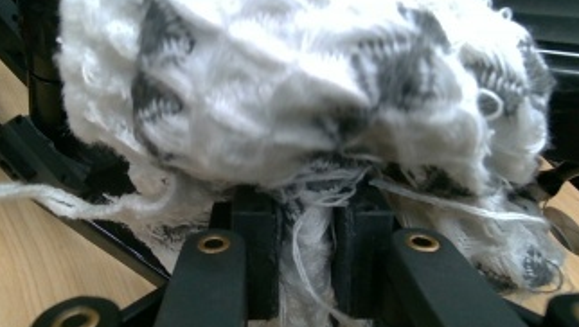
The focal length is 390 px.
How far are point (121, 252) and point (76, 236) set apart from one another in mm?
23

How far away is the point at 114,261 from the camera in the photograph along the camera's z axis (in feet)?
0.576

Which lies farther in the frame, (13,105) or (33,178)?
(13,105)

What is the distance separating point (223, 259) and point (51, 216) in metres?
0.147

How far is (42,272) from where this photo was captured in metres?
0.160

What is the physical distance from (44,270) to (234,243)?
0.134m

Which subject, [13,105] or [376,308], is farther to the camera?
[13,105]

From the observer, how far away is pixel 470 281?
0.063 m

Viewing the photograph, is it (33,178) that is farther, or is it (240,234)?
(33,178)

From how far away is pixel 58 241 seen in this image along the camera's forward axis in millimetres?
170

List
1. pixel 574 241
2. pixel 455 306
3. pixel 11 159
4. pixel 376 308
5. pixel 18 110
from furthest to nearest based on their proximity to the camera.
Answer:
pixel 574 241, pixel 18 110, pixel 11 159, pixel 376 308, pixel 455 306

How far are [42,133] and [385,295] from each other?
0.159 m

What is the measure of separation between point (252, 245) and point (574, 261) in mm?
362

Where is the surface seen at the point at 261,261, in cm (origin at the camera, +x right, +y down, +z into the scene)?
(-0.6, 1.9, 7.7)

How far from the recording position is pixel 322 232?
0.084 m

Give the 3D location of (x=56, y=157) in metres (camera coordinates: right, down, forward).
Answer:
(-0.103, -0.003, 0.165)

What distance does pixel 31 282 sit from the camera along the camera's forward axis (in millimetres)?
156

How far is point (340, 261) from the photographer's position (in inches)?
3.22

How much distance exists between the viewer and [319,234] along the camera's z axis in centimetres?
8.3

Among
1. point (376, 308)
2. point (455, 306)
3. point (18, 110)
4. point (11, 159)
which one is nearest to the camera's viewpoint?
point (455, 306)

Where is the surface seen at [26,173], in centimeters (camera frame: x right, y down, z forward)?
(-11.7, 0.4, 16.4)

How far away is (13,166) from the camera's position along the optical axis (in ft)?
0.532
